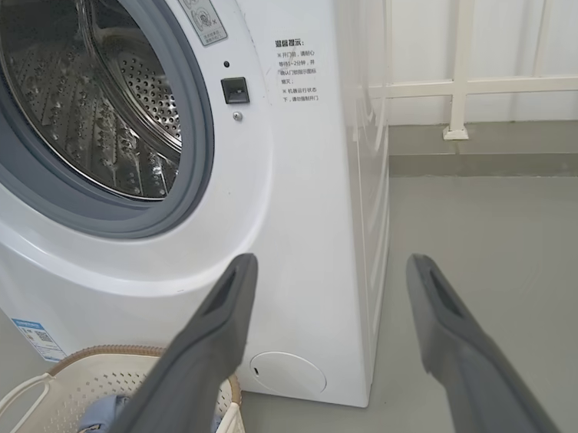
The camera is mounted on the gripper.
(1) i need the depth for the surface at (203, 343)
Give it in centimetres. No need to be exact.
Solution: about 7 centimetres
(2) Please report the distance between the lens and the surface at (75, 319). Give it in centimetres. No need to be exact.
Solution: about 57 centimetres
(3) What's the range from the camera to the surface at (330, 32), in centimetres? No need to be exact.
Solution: about 25 centimetres
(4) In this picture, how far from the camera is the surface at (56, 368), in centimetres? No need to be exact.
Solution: about 51 centimetres
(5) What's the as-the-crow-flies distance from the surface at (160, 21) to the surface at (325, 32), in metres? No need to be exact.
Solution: about 0.14 metres
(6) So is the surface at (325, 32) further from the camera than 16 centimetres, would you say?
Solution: yes
